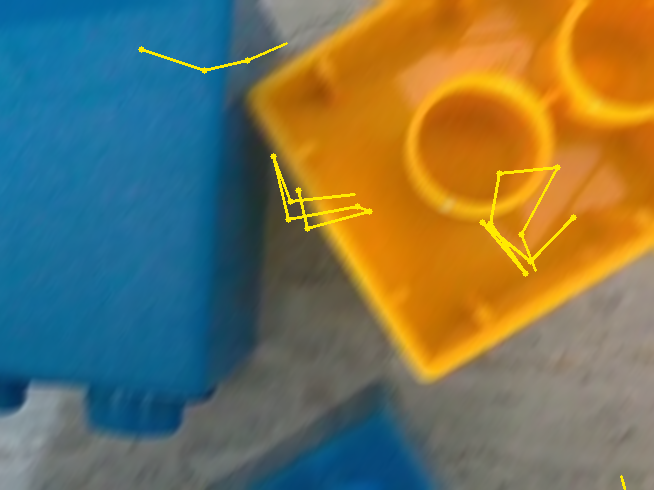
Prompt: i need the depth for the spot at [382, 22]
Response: 79 mm

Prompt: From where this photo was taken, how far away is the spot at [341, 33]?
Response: 77 mm

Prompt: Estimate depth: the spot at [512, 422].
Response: 99 mm

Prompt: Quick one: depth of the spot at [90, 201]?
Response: 70 mm

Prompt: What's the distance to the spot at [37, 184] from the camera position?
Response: 70 mm

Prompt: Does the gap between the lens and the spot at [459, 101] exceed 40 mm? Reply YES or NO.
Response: YES

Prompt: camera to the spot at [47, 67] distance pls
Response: 70 mm

